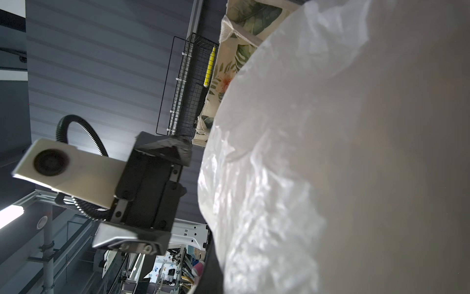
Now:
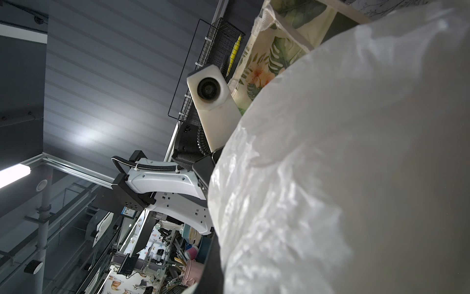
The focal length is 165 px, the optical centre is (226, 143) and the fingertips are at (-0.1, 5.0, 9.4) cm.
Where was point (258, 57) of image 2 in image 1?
[224, 67]
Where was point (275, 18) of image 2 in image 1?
[233, 28]
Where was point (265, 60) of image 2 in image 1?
[232, 68]
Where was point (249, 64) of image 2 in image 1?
[216, 74]
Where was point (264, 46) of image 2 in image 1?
[228, 55]
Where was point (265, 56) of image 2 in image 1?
[232, 64]
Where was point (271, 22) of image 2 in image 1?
[230, 32]
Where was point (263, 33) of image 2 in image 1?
[224, 43]
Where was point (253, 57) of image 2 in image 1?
[219, 67]
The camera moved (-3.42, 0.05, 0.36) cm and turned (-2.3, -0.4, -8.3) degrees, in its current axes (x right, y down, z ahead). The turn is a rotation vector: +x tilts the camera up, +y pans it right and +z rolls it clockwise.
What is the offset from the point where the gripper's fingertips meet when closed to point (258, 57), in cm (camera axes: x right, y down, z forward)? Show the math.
Match in image 1: (224, 67)
Lens distortion: small
Without the rotation = (224, 67) rotated by (2.3, 0.4, 8.3) degrees = (237, 59)
Disparity in x = 237 - 258 = -21 px
Pixels from centre = 237 - 226 = 11 px
Depth = (focal length * move right - pixels from centre * move ahead) / disparity = (165 * (-3.42) - 11 * 0.36) / (-21) = (-564.3 - 3.96) / (-21) = -568.26 / (-21) = 27.1 cm
Right of the camera ~ 5.2 cm
Down from the camera ~ -13.2 cm
Offset = (right, down, depth) - fingertips = (5.2, -13.2, 27.1) - (-0.1, 5.0, 9.4) = (5.3, -18.2, 17.7) cm
Is that point where the fingertips would close? no
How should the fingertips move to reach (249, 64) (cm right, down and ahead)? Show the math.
Match in image 1: (216, 74)
Lens distortion: small
Without the rotation = (216, 74) rotated by (2.3, 0.4, 8.3) degrees = (228, 65)
Disparity in x = 228 - 249 = -21 px
Pixels from centre = 228 - 226 = 2 px
Depth = (focal length * move right - pixels from centre * move ahead) / disparity = (165 * (-3.42) - 2 * 0.36) / (-21) = (-564.3 - 0.72) / (-21) = -565.02 / (-21) = 26.9 cm
Right of the camera ~ 3.8 cm
Down from the camera ~ -12.0 cm
Offset = (right, down, depth) - fingertips = (3.8, -12.0, 26.9) - (-0.1, 5.0, 9.4) = (3.9, -17.0, 17.5) cm
Is that point where the fingertips would close? no
